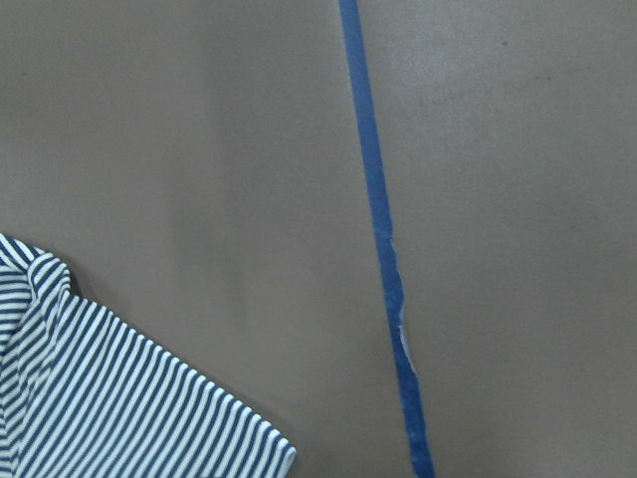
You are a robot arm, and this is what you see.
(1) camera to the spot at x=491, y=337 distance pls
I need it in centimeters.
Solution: 22.5cm
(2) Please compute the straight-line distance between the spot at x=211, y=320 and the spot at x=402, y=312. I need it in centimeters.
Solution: 10.6cm
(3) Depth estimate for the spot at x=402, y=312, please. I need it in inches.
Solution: 9.3in
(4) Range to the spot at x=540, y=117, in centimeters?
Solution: 23.2cm
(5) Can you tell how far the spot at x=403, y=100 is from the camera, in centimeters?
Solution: 24.8cm
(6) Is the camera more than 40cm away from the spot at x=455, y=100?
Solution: nope
